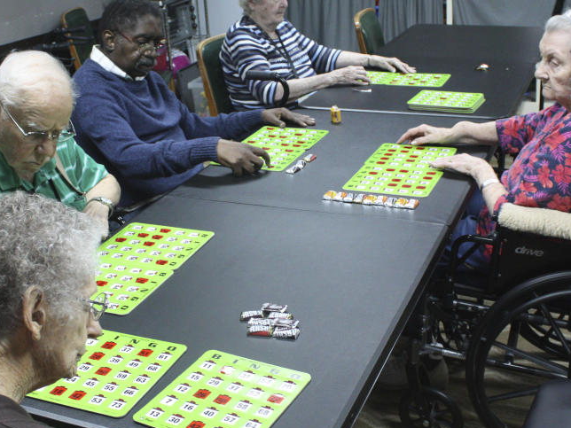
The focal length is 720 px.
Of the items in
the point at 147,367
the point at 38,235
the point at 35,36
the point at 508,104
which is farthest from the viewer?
the point at 35,36

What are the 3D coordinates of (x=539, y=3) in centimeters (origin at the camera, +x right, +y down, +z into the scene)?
(197, -163, 551)

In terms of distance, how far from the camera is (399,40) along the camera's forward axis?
413 centimetres

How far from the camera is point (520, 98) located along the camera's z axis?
298 centimetres

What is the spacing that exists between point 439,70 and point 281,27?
805mm

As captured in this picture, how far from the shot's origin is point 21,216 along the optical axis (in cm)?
107

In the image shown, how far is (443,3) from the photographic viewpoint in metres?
5.83

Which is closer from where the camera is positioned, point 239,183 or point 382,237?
point 382,237

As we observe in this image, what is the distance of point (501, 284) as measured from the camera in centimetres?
207

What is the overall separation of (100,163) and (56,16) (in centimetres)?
317

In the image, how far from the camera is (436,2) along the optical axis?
19.1 feet

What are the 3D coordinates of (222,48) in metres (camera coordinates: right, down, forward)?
(-0.29, -0.77, 3.33)

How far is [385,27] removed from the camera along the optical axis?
6138 millimetres

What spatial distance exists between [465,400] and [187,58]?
4126 millimetres

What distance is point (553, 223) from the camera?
1896 millimetres

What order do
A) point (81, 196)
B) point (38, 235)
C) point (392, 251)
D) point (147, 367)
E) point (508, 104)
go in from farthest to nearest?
point (508, 104)
point (81, 196)
point (392, 251)
point (147, 367)
point (38, 235)

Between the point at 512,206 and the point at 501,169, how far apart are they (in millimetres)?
1347

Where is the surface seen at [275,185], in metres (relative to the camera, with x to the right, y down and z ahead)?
(-0.03, -0.09, 2.23)

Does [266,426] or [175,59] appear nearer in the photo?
[266,426]

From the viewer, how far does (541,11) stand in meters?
5.54

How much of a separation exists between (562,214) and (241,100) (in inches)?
71.7

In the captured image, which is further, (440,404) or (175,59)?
(175,59)

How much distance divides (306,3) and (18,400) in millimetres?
5696
